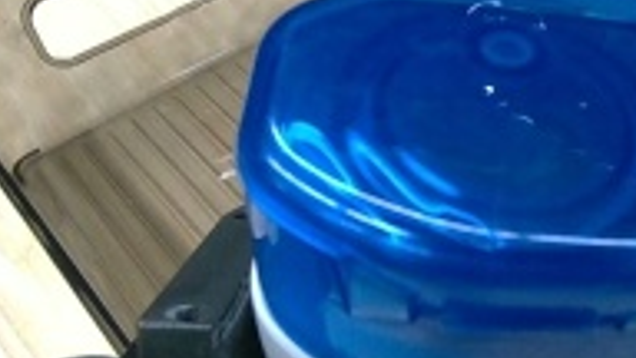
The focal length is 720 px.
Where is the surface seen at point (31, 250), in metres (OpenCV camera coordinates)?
(-0.102, 0.026, 0.281)

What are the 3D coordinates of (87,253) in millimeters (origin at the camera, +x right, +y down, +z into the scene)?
(-81, 27, 274)

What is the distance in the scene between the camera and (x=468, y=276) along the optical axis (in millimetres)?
58

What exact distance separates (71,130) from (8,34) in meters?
0.051

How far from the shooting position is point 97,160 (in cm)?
30.3

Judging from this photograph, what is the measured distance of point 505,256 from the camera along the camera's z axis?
57mm

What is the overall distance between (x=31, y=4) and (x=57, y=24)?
0.354 ft

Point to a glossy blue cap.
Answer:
(521, 207)

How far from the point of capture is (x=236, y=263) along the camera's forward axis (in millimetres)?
84

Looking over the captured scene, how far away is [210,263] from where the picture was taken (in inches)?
3.32

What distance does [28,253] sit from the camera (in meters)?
0.280

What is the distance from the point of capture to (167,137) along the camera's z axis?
1.003ft

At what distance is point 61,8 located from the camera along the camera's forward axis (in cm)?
38.5
